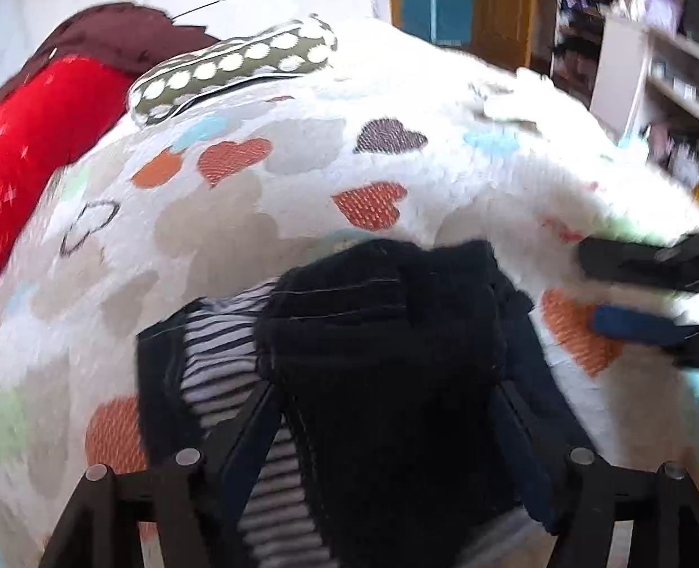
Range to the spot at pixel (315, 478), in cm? 10.4 centimeters
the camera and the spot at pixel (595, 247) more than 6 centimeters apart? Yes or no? yes
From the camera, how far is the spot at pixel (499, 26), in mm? 1970 millimeters
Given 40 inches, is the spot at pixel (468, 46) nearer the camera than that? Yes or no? no
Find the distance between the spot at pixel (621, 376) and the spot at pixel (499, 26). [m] 2.940 meters
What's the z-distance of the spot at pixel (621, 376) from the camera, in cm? 14.2 centimeters
